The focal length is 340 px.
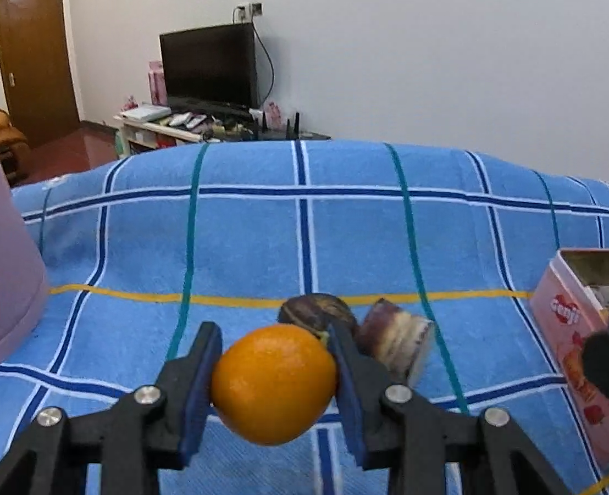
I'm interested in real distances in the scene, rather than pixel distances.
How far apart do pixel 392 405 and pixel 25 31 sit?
178.29 inches

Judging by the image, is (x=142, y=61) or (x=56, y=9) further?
(x=56, y=9)

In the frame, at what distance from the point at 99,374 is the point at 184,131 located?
1.65 m

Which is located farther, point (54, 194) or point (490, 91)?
point (490, 91)

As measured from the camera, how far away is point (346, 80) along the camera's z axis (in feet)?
4.38

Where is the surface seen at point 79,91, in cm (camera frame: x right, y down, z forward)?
(-269.1, -192.7, 309.2)

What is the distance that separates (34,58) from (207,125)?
3149mm

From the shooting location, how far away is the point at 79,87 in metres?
3.05

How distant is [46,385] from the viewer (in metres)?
0.14

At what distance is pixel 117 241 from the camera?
0.23 meters

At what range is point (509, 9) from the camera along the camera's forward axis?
785 millimetres

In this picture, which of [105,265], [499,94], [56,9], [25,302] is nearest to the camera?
[25,302]

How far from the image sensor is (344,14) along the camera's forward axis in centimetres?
116.8

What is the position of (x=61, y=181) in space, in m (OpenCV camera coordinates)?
(-0.226, -0.063, 0.251)

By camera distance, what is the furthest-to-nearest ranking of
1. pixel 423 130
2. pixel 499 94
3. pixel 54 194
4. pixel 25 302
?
1. pixel 423 130
2. pixel 499 94
3. pixel 54 194
4. pixel 25 302

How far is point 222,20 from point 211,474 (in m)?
2.01

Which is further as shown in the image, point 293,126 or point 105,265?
point 293,126

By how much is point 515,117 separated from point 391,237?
113.4 cm

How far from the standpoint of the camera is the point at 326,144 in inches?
10.63

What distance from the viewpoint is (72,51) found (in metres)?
2.79

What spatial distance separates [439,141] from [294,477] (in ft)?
4.38

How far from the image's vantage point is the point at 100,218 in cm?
23.1

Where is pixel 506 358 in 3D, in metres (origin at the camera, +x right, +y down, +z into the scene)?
(0.129, 0.069, 0.176)
